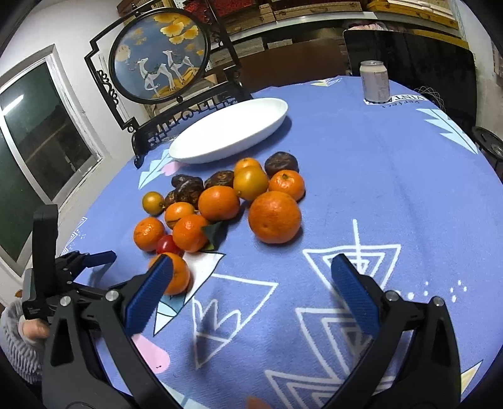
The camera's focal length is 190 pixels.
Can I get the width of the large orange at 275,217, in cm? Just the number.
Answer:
4.4
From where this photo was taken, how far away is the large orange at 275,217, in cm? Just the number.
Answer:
14.9
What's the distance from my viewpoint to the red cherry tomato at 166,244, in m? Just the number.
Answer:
0.187
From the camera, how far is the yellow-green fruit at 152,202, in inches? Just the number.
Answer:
10.2
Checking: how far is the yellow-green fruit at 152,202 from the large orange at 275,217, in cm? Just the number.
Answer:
19.8
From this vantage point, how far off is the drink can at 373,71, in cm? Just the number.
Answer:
26.7
